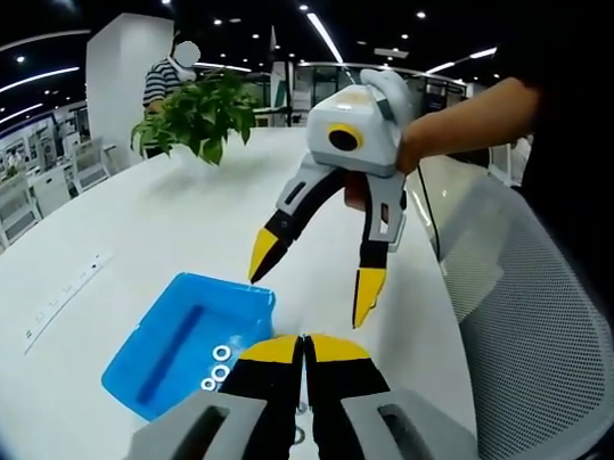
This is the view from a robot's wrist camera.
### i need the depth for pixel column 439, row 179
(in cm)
I'd estimate 314.1 cm.

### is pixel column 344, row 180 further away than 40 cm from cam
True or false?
False.

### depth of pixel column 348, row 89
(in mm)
About 169 mm from the camera.

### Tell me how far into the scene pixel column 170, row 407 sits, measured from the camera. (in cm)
It's about 15.5 cm away.

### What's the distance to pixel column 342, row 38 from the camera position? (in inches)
Depth: 150.0 in.

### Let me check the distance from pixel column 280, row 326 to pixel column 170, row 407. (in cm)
Looks like 15.7 cm.

